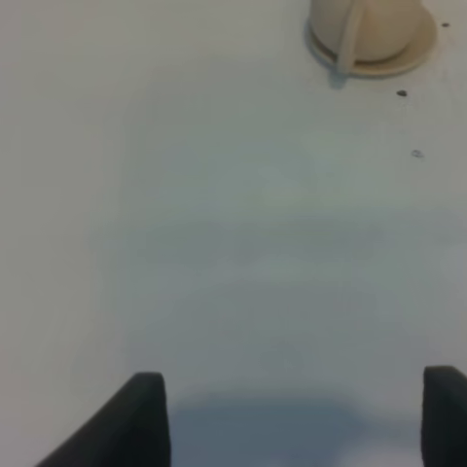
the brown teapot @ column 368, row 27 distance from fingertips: 15.2 inches
